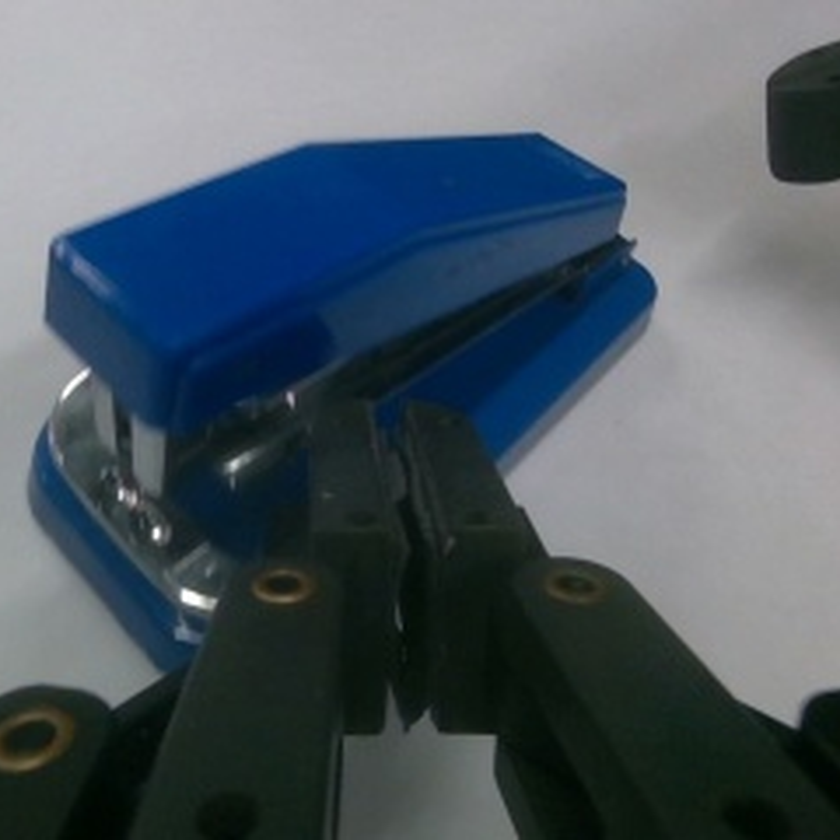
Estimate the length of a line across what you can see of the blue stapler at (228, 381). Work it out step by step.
Physical size ≈ 11.5 cm
Opposite edges: (34, 503), (579, 161)
Size in the image = √((579 − 34)² + (503 − 161)²) = 643 px
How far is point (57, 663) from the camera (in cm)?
11.0
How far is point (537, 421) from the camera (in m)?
0.141
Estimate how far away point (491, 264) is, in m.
0.116
